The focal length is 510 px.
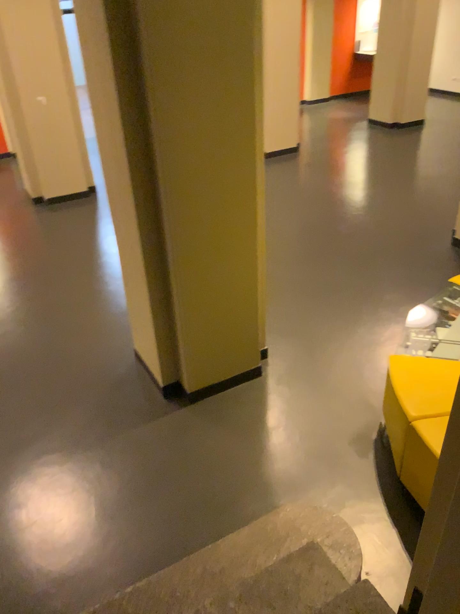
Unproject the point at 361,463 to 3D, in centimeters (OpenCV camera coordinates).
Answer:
(74, 91, 285)

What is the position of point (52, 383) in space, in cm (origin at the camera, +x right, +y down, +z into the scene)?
(-122, 58, 355)

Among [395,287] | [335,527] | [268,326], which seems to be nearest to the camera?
[335,527]

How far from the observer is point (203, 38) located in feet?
7.62

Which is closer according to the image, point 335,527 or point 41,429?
point 335,527

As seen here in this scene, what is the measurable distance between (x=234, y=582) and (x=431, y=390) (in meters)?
1.29

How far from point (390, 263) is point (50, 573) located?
3707mm

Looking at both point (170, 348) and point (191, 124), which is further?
point (170, 348)

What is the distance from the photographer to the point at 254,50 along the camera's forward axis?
249cm

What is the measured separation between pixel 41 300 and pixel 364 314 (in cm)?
279

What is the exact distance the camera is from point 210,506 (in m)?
2.65

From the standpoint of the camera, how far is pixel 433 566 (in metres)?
1.23

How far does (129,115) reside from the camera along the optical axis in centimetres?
246

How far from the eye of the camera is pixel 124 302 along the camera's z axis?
3.66 m

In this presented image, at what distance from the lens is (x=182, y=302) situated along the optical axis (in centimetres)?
296

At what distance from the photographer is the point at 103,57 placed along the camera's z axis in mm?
2404

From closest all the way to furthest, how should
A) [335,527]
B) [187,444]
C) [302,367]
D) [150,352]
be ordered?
[335,527] → [187,444] → [150,352] → [302,367]

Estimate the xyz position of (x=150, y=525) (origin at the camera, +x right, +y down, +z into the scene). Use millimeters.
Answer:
(-394, 1134, 2582)

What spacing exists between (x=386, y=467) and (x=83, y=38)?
2733 millimetres

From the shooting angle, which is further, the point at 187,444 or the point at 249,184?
the point at 187,444

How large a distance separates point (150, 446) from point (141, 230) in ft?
4.16

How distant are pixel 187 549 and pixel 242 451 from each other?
2.18ft

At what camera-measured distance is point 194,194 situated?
2674 mm
